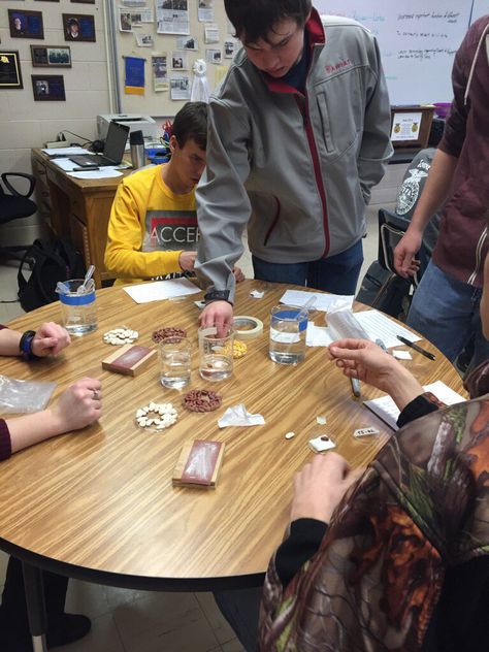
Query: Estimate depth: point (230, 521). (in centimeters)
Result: Maybe 130 cm.
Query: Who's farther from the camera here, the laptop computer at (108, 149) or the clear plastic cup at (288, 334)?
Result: Probably the laptop computer.
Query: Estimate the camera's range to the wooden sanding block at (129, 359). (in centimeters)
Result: Close to 167 cm.
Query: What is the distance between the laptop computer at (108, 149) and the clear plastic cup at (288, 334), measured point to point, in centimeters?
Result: It's about 244 cm.
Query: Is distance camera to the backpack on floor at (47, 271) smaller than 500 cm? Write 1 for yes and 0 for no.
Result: 1
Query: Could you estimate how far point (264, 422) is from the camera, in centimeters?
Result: Roughly 152 cm from the viewpoint.
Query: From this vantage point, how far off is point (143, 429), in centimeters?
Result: Somewhere near 149 cm.
